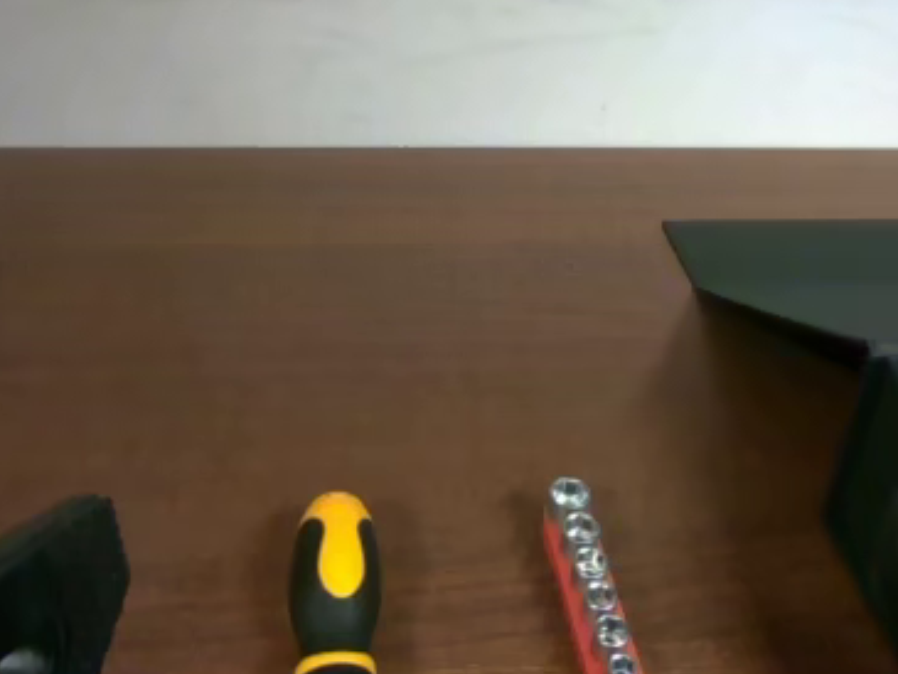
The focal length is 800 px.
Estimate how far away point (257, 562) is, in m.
0.298
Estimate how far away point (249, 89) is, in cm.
60.0
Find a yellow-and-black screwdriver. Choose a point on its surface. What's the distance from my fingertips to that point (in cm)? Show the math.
Where the fingertips would meet: pixel (501, 533), depth ≈ 9.5 cm
Yellow-and-black screwdriver: pixel (338, 552), depth ≈ 26.4 cm
Ahead = object depth − fingertip depth = 26.4 − 9.5 = 16.9 cm
Right of the fingertips ≈ -5.6 cm
Down from the fingertips ≈ 6.6 cm
Total distance = √(ahead² + right² + down²) = √(16.9² + (-5.6)² + 6.6²) = 19.0 cm
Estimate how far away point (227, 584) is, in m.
0.289
